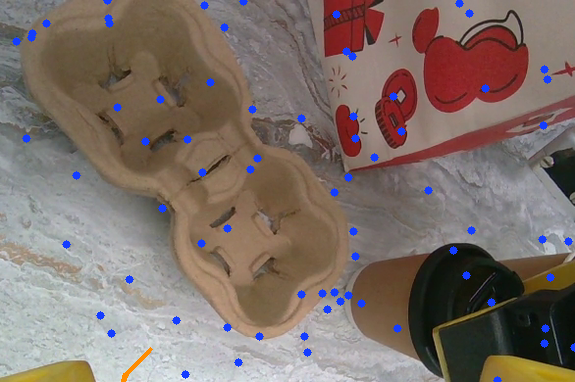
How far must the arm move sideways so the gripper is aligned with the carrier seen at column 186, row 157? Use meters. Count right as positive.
-0.054
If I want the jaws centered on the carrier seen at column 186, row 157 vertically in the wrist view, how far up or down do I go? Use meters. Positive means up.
+0.019
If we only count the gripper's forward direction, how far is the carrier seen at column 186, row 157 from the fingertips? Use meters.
0.141
